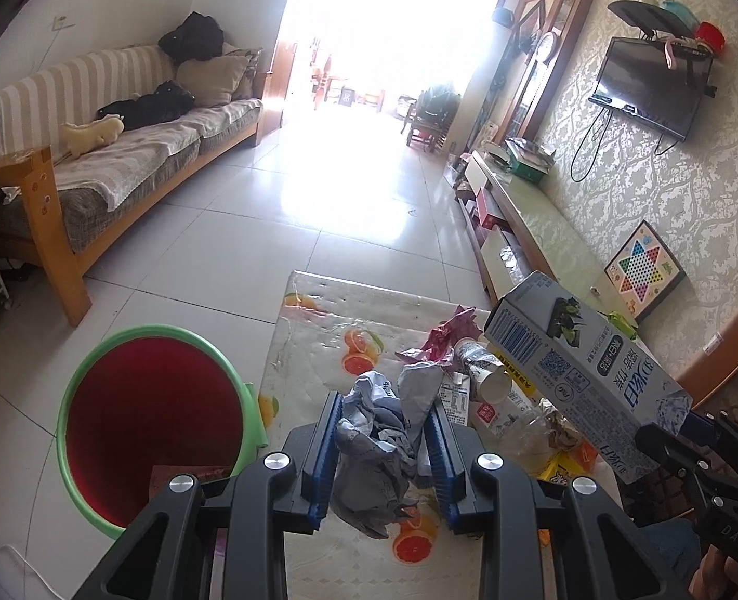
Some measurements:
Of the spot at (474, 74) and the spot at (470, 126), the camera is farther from the spot at (470, 126).
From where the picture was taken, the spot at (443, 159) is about 3.01 meters away.
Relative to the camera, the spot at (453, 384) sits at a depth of 0.35 meters.
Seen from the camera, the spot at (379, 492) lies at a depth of 0.09 meters.
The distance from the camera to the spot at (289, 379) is 0.36 meters.
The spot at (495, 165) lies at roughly 1.74 meters from the camera.
